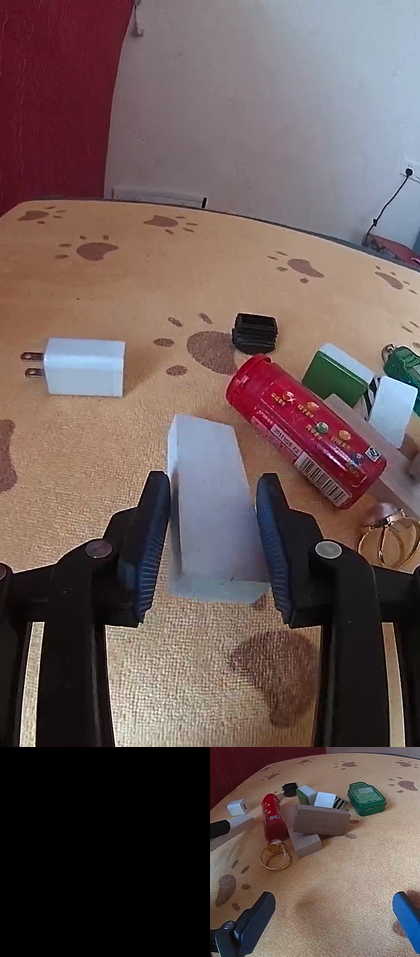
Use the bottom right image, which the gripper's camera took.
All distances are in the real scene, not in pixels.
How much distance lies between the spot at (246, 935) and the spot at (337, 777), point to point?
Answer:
30.6 cm
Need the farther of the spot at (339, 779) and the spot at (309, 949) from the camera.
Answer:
the spot at (339, 779)
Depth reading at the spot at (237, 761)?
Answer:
44.8 cm
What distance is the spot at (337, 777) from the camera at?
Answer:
28.7 cm
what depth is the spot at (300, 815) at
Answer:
15.4 cm
